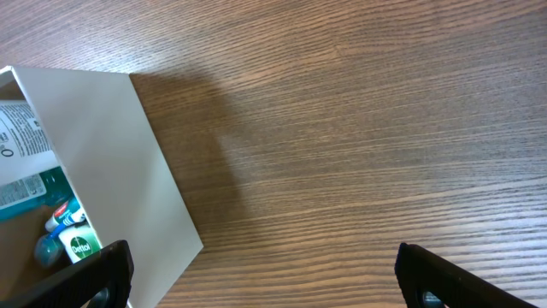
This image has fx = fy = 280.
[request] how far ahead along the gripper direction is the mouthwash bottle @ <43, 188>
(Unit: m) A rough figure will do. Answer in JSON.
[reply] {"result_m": 0.14}
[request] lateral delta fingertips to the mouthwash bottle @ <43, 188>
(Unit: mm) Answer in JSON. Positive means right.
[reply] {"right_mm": -210}
